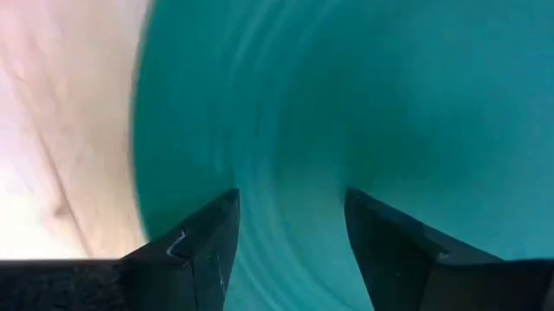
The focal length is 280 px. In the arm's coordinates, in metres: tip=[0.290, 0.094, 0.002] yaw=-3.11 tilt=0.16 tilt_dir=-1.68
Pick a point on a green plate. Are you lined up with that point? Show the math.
Green plate: pixel (286, 207)
Going straight down, the gripper lands at: (301, 196)
Gap right in the image ≈ -0.006 m
Gap up in the image ≈ -0.006 m
Image right, in the arm's axes = (cos(yaw), sin(yaw)) = (cos(-3.11), sin(-3.11)) = (-1.000, -0.032)
Image up, in the arm's axes = (-sin(yaw), cos(yaw)) = (0.032, -1.000)
Move = gap right * image right + gap up * image up = -0.006 * (-1.000, -0.032) + (-0.006) * (0.032, -1.000) = (0.006, 0.006) m
New position = tip + move = (0.290, 0.094) + (0.006, 0.006) = (0.296, 0.100) m
Length of the move = sqrt(0.006^2 + 0.006^2) = 0.008 m
Lined up (within 0.02 m)? 0.008 < 0.02, so yes
